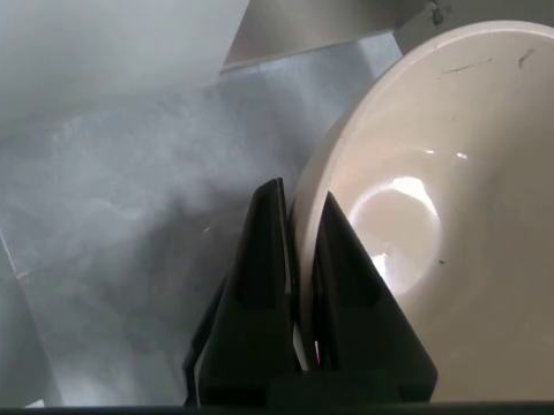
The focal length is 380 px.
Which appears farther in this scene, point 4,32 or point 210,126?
point 210,126

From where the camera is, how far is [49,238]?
661 mm

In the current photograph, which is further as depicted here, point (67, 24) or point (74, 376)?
point (74, 376)

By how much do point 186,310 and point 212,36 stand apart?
505mm

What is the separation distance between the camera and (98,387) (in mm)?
688

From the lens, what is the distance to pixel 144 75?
20.92 inches

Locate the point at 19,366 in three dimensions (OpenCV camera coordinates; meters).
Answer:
(-0.405, 0.249, 0.569)

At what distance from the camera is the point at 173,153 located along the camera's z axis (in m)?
0.736

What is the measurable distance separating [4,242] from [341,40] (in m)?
0.719

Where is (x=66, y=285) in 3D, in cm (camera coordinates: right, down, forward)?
(-38.5, 14.2, 67.0)

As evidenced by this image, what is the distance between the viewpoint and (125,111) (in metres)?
0.707

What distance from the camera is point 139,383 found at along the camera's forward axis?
706 millimetres

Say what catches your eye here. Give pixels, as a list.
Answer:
- bowl (473, 219)

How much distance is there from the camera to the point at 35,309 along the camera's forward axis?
655 millimetres

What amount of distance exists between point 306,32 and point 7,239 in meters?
0.653

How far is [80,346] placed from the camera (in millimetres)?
678

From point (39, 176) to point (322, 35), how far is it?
0.579 m
